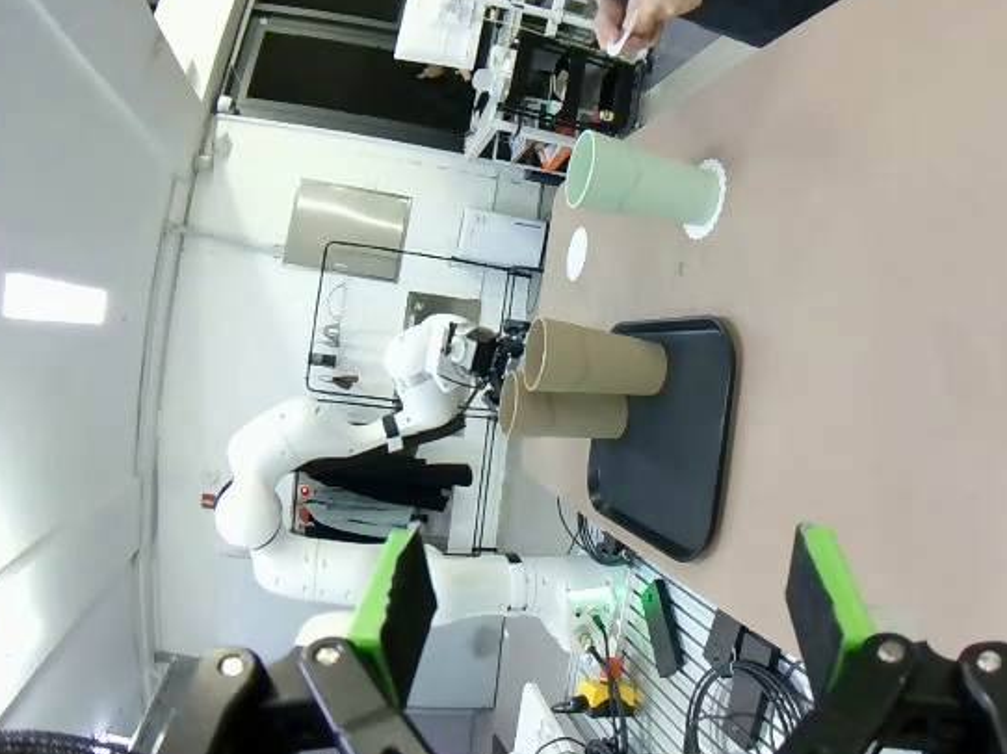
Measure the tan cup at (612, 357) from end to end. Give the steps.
Physical size: about 16.8 cm
Endpoints: (526, 354), (666, 359)
Apparent size = sqrt((666 - 526)^2 + (359 - 354)^2) = 140 px
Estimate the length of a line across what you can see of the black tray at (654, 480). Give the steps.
Physical size: about 26.7 cm
Endpoints: (649, 543), (673, 320)
Apparent size = sqrt((673 - 649)^2 + (543 - 320)^2) = 224 px
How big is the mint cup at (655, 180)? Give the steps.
Physical size: about 17.3 cm
Endpoints: (568, 167), (719, 190)
Apparent size = sqrt((719 - 568)^2 + (190 - 167)^2) = 153 px
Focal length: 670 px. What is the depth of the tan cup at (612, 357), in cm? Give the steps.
Distance = focal length * physical size / apparent size = 670 * 16.8 / 140 = 80.4 cm
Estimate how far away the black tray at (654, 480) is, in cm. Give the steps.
Distance = focal length * physical size / apparent size = 670 * 26.7 / 224 = 79.9 cm
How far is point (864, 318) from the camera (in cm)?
49.4
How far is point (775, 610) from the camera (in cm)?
54.1
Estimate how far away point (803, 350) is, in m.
0.563
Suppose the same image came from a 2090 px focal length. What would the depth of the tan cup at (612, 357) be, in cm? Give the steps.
Distance = focal length * physical size / apparent size = 2090 * 16.8 / 140 = 250.8 cm
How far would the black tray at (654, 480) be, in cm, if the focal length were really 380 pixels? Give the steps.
Distance = focal length * physical size / apparent size = 380 * 26.7 / 224 = 45.3 cm
